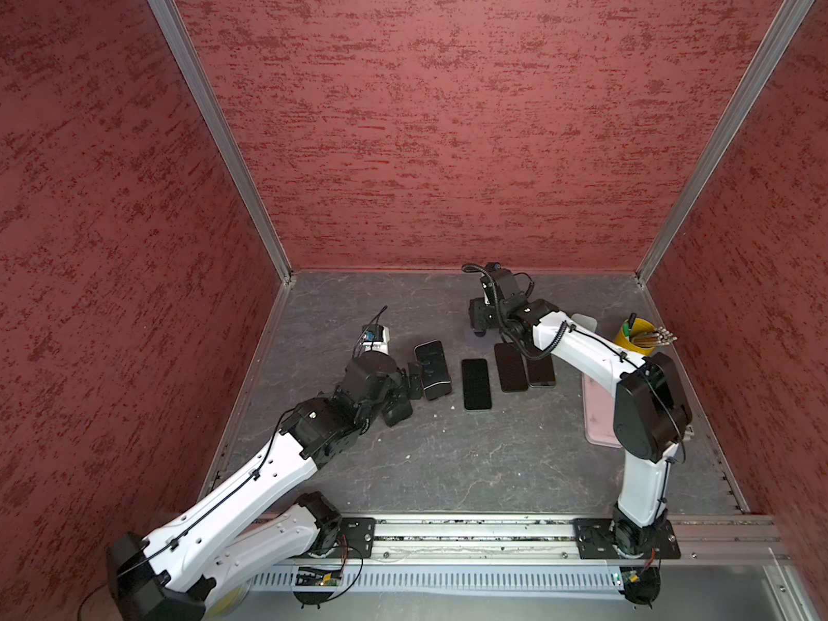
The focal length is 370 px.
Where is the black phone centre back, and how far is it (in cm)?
(430, 359), 90.5 cm
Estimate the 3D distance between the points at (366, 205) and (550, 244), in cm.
57.2
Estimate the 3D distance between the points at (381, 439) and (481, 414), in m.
0.248
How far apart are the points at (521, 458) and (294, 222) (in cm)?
90.6
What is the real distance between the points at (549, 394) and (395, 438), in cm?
40.6
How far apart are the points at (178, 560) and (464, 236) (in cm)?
95.3
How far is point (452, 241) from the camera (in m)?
1.171
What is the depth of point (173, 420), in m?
0.764
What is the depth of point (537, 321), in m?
0.645
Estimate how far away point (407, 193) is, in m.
1.030
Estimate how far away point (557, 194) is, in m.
1.032
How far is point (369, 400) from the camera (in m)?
0.554
